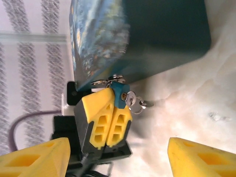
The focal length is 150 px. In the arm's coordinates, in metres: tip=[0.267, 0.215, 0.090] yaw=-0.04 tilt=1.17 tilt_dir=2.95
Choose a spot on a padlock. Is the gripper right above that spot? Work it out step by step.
Padlock: pixel (118, 91)
Spot straight below the gripper: (205, 119)
Error right in the picture ≈ -0.052 m
Error up in the picture ≈ 0.018 m
Picture right, in the arm's axes = (cos(yaw), sin(yaw)) = (cos(-0.04), sin(-0.04)) = (0.999, -0.040)
Picture up, in the arm's axes = (-sin(yaw), cos(yaw)) = (0.040, 0.999)
Move = error right · picture right + error up · picture up = -0.052 · (0.999, -0.040) + 0.018 · (0.040, 0.999) = (-0.051, 0.020) m
Goal = tip + move = (0.267, 0.215) + (-0.051, 0.020) = (0.216, 0.235) m
Length of the move = √((-0.051)² + 0.020²) = 0.055 m
Lined up (within 0.02 m)? 0.055 ≥ 0.02, so no
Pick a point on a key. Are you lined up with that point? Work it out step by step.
Key: pixel (133, 100)
Spot straight below the gripper: (205, 119)
Error right in the picture ≈ -0.046 m
Error up in the picture ≈ 0.008 m
Picture right, in the arm's axes = (cos(yaw), sin(yaw)) = (cos(-0.04), sin(-0.04)) = (0.999, -0.040)
Picture up, in the arm's axes = (-sin(yaw), cos(yaw)) = (0.040, 0.999)
Move = error right · picture right + error up · picture up = -0.046 · (0.999, -0.040) + 0.008 · (0.040, 0.999) = (-0.046, 0.010) m
Goal = tip + move = (0.267, 0.215) + (-0.046, 0.010) = (0.221, 0.225) m
Length of the move = √((-0.046)² + 0.010²) = 0.047 m
Lined up (within 0.02 m)? 0.047 ≥ 0.02, so no
